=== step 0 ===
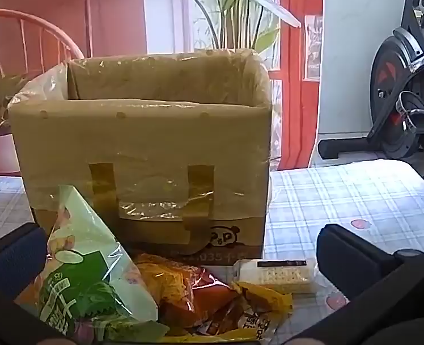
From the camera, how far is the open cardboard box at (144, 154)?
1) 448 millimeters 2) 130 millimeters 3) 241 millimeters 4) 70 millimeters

1

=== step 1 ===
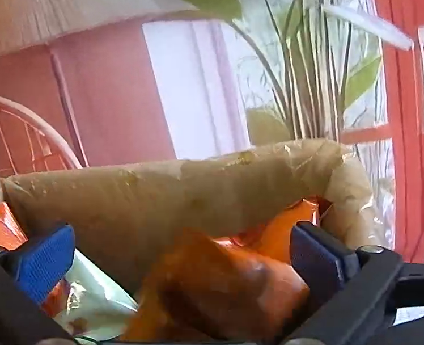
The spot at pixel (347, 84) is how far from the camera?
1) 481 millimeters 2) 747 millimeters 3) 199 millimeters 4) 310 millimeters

1

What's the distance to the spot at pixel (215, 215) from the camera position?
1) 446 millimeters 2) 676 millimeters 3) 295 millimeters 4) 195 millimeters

3

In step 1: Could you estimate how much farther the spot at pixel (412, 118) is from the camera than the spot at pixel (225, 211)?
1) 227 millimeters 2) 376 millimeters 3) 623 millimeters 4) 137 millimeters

1

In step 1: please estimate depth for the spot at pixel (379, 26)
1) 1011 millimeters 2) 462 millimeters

2

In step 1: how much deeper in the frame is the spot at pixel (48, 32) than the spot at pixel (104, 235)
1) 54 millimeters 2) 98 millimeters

2

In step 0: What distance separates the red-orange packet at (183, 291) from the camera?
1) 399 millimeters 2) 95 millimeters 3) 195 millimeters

1

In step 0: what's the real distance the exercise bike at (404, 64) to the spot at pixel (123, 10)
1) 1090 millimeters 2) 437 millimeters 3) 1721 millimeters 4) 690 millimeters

1

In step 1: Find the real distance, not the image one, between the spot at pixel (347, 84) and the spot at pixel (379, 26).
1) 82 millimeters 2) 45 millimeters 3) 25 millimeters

1

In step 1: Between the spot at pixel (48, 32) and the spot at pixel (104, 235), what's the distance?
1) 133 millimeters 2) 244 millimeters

2

